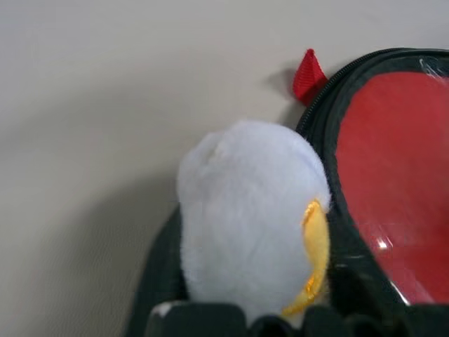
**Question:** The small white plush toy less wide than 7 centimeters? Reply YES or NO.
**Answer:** YES

